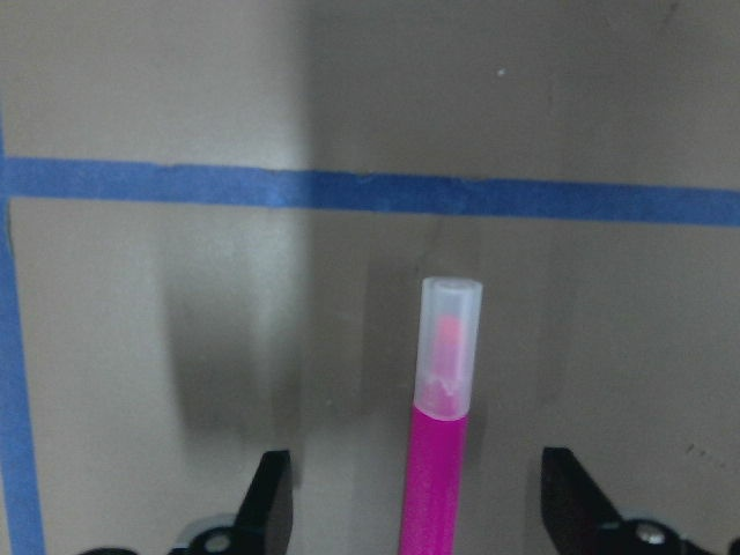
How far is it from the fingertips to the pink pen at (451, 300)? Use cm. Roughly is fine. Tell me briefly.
About 6 cm from the pink pen.

